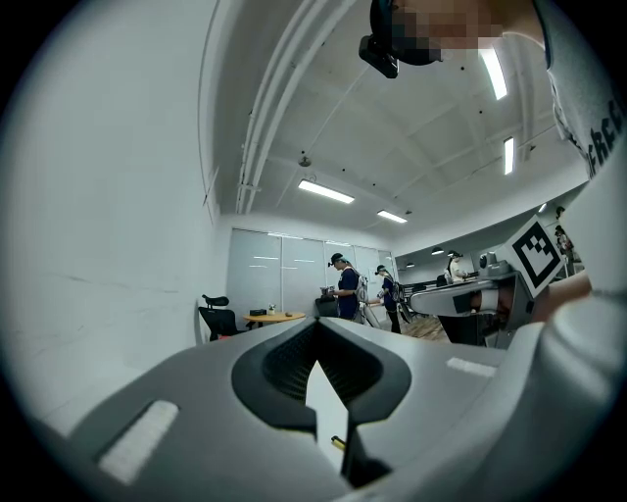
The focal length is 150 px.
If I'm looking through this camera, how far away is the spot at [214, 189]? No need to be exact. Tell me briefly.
Somewhere near 1.9 metres.

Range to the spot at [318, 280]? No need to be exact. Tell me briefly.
Maybe 3.3 metres.

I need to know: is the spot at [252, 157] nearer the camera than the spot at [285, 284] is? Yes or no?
yes

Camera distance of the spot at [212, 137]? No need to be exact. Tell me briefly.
1.1 metres.

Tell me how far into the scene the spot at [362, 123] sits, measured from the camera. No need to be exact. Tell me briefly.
Looks like 2.1 metres.

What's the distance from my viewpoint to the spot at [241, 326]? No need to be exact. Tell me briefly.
Approximately 2.4 metres.

